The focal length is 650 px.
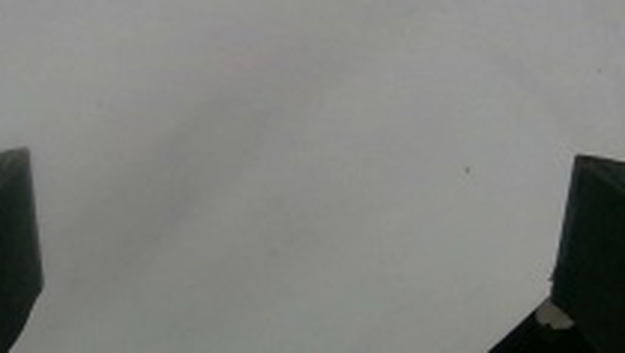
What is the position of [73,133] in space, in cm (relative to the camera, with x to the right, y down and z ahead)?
(-7.5, -1.4, 19.5)

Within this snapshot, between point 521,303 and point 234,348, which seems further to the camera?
point 521,303

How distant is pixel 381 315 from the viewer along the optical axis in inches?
8.88

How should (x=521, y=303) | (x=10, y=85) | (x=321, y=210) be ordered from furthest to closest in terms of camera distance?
(x=521, y=303) → (x=321, y=210) → (x=10, y=85)

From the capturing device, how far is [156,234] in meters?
0.205

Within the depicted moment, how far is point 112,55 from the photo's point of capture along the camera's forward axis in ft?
0.639

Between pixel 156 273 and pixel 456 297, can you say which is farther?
pixel 456 297

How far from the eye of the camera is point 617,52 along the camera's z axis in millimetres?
232

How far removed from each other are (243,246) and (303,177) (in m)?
0.030

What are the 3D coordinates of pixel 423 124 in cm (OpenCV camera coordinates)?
(3.6, -1.8, 22.0)

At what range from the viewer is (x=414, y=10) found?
214mm

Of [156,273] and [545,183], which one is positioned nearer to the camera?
[156,273]

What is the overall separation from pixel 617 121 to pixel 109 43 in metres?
0.173

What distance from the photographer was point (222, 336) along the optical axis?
214 mm

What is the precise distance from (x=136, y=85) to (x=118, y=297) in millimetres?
69

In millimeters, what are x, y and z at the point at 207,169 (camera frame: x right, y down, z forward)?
(-34, -2, 206)

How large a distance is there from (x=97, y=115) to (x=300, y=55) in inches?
2.65

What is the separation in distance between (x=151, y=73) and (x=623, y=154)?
6.42 inches

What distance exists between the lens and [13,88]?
0.189 meters

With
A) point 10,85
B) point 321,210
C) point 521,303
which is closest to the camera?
point 10,85

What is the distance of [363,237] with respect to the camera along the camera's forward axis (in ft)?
0.723

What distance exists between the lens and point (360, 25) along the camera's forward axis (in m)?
0.211

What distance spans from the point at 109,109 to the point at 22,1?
42 millimetres
